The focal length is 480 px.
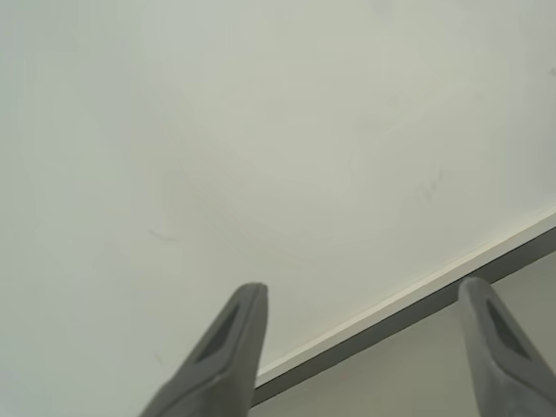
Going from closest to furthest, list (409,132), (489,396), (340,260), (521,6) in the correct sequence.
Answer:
(489,396) < (521,6) < (409,132) < (340,260)

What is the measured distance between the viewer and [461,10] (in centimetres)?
52.1

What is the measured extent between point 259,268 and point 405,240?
220 millimetres

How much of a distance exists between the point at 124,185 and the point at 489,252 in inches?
19.99

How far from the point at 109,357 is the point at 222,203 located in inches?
14.64

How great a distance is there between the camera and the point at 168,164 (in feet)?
2.177

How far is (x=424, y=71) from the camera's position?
0.558 metres

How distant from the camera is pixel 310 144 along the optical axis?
62.3cm

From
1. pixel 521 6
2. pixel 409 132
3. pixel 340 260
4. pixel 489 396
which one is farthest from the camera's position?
pixel 340 260

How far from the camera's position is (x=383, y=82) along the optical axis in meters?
0.573

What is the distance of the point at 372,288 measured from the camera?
0.722m

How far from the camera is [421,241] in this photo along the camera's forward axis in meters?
0.670

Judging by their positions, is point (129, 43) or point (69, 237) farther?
point (69, 237)

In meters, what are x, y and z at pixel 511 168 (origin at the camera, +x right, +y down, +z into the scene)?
(0.304, -0.056, 0.598)

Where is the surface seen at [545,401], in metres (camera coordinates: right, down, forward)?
(0.043, 0.031, 0.068)

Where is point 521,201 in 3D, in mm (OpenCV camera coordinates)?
(332, -15, 619)

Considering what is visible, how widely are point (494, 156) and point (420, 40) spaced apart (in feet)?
0.567

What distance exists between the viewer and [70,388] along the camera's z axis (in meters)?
0.894

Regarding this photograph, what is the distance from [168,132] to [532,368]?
1.977ft

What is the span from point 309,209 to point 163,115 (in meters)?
0.208

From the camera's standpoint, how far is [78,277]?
771 mm
